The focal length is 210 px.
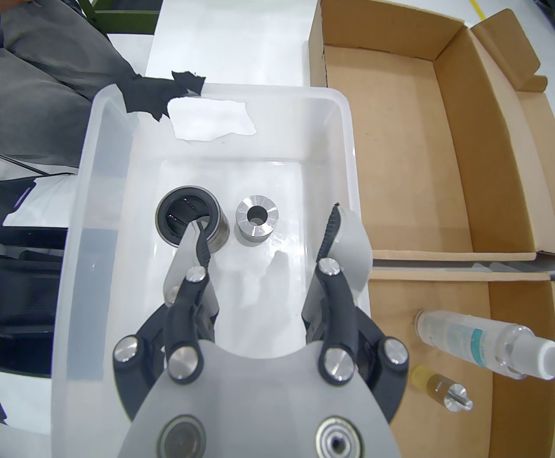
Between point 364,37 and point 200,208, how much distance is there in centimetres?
33.4

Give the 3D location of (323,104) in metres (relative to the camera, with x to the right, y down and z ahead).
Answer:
(0.043, -0.095, 0.166)

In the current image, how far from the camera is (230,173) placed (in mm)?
244

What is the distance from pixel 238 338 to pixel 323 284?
169 mm

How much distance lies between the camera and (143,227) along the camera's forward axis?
22.4 cm

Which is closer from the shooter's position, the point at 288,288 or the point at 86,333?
the point at 86,333

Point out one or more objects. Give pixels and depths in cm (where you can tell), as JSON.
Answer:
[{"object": "white cap", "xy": [537, 356]}, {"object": "black-and-steel cylindrical bearing", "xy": [166, 220], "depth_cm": 16.3}, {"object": "polished steel bushing", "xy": [242, 214], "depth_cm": 18.4}, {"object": "small brass-and-steel cylinder", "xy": [445, 390], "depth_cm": 16.8}]

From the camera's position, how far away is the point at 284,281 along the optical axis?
22.5 cm

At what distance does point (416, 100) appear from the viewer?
11.12 inches

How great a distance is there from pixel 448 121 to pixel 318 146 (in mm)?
227

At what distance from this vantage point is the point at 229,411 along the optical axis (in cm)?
4.8

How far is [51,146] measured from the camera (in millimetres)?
401

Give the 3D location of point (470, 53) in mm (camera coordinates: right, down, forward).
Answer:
(266, -224, 242)

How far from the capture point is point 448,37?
26.3 cm

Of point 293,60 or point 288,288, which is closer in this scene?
point 288,288

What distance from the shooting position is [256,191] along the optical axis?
0.793 ft

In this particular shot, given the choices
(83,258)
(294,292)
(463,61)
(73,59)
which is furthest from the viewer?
(73,59)

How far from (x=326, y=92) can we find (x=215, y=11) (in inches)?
11.63
